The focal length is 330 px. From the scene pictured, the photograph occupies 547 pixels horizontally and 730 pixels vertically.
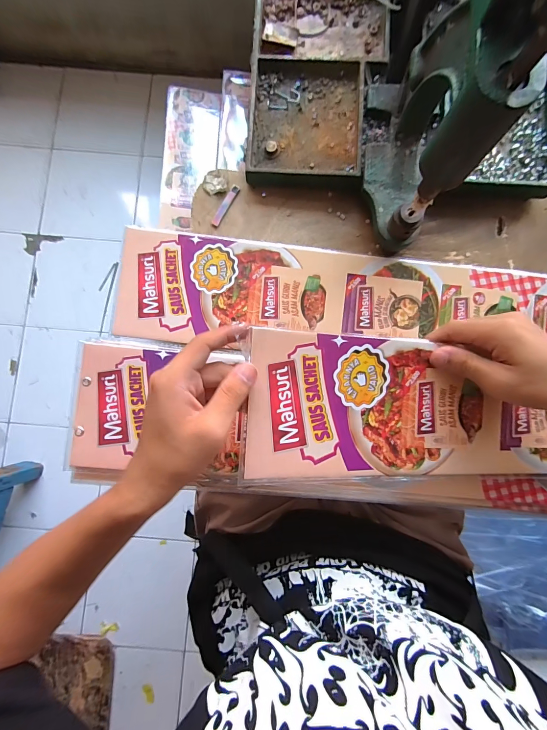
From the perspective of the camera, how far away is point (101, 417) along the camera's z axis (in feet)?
1.116

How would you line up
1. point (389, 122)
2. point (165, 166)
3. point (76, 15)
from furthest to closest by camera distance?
point (76, 15) > point (165, 166) > point (389, 122)

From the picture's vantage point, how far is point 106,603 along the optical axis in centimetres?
103.8

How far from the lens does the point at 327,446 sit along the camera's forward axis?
29.2cm

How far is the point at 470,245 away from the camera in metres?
0.394

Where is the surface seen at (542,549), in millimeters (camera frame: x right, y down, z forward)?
(804, 549, 978)

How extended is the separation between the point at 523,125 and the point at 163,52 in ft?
4.458

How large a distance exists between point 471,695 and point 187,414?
27.0 centimetres

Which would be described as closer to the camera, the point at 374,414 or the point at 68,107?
the point at 374,414

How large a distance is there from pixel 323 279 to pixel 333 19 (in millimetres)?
330

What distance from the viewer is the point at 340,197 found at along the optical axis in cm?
39.8

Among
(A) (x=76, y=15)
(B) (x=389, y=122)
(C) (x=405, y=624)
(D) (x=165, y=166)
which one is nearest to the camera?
(C) (x=405, y=624)

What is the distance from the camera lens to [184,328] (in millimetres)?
378

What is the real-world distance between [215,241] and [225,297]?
2.66 inches

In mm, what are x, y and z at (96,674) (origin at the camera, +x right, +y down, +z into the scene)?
(-541, 948, 1007)

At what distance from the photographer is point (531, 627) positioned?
3.150ft

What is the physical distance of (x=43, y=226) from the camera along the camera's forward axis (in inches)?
47.00

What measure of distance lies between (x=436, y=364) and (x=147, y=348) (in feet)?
0.944

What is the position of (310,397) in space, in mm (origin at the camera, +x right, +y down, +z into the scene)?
(33, 28, 287)

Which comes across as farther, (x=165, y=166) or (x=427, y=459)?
(x=165, y=166)

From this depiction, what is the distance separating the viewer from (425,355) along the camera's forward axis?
312 mm

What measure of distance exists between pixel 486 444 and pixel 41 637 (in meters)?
0.448

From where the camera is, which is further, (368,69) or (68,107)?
(68,107)
